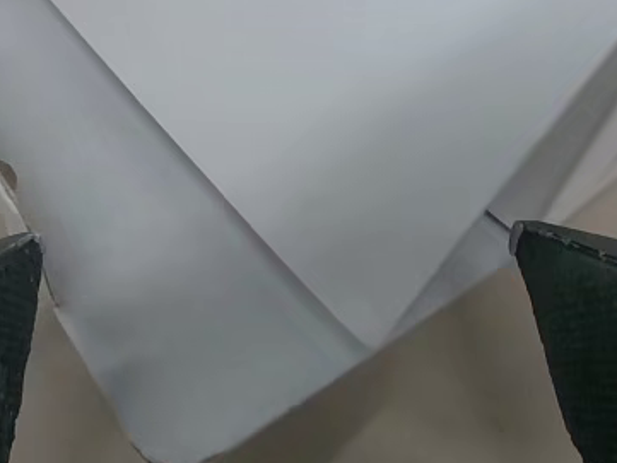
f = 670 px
- Nearer to camera: the surface at (x=293, y=313), or the surface at (x=552, y=89)?
a: the surface at (x=293, y=313)
b: the surface at (x=552, y=89)
- b: the surface at (x=552, y=89)
- what depth is the surface at (x=522, y=222) at
a: 10.0 cm
b: 21.0 cm
c: 44.1 cm
- a: 10.0 cm
- Tell me the distance from the viewpoint to the surface at (x=325, y=26).
a: 20.5 cm
b: 38.3 cm
c: 11.0 cm
- c: 11.0 cm
- Report the depth value at the surface at (x=175, y=402).
a: 11.6 cm
b: 5.4 cm
- a: 11.6 cm
- Tell me the distance from the viewpoint to the surface at (x=424, y=84).
a: 2.4 cm
b: 4.9 cm
c: 10.0 cm
d: 1.2 cm
- c: 10.0 cm
- In this picture, how far from the camera is the surface at (x=518, y=228)?
a: 48.0 cm
b: 104.9 cm
c: 22.0 cm
d: 10.1 cm
- d: 10.1 cm
- Tell me how far it is between the surface at (x=175, y=402) and the surface at (x=424, y=84).
a: 6.7 cm
b: 13.0 cm
c: 3.4 cm
- a: 6.7 cm
